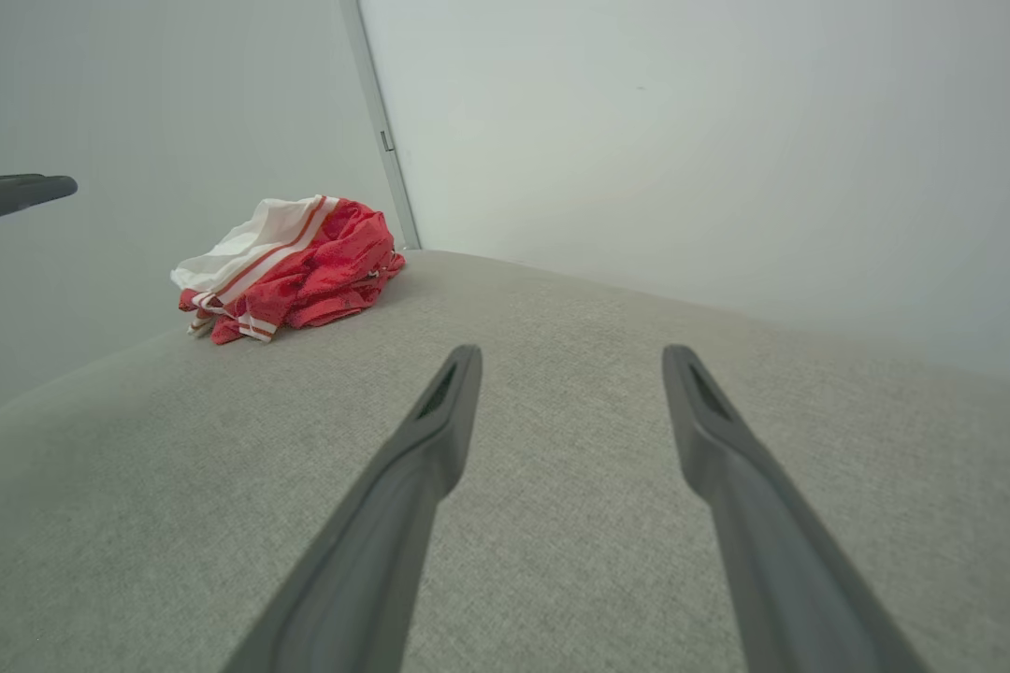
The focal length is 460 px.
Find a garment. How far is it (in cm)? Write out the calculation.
Pixel: (295, 272)
Endpoints: (180, 296), (390, 233)
Span in pixels = √((390 - 180)² + (296 - 233)²) = 219 px
Real span ≈ 18.4 cm
Depth = focal length × real span / span in pixels = 460 × 18.4 / 219 = 38.6 cm
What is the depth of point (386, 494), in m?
0.071
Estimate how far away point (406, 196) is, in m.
0.942
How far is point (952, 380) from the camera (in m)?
0.269
